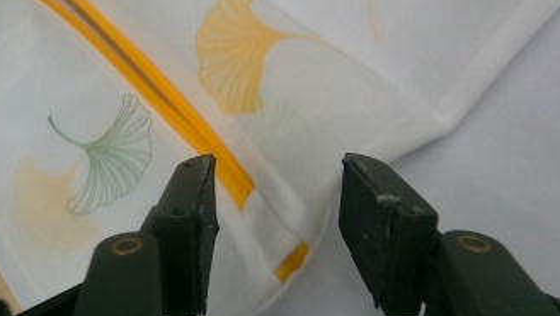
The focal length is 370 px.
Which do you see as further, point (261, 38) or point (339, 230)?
point (261, 38)

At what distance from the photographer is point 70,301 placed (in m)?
0.063

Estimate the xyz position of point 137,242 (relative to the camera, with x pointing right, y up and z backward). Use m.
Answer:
(-0.028, -0.016, -0.069)

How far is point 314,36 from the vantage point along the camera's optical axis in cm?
15.4

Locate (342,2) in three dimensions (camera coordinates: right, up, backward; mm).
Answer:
(26, 65, -159)

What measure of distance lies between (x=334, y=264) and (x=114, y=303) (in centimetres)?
8.4

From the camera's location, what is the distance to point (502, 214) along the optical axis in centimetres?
12.3

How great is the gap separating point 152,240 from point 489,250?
2.47 inches

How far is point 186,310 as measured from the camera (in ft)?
0.243

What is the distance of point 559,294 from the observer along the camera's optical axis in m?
0.114

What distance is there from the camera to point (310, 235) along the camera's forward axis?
0.378 ft

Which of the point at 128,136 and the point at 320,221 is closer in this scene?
the point at 320,221

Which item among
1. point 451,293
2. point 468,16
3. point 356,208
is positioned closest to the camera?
point 451,293

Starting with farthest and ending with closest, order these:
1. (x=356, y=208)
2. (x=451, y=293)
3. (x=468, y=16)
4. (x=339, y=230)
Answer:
(x=468, y=16), (x=339, y=230), (x=356, y=208), (x=451, y=293)

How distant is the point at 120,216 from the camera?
0.478 ft

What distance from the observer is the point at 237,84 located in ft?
0.489

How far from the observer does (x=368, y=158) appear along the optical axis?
0.099 metres

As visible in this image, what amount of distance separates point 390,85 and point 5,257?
7.17 inches

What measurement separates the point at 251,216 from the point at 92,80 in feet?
0.352

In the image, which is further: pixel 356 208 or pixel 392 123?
pixel 392 123

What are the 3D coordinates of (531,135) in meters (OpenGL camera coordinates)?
(0.085, 0.008, -0.129)

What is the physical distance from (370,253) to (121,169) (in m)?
0.112

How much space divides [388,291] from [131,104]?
13.2cm
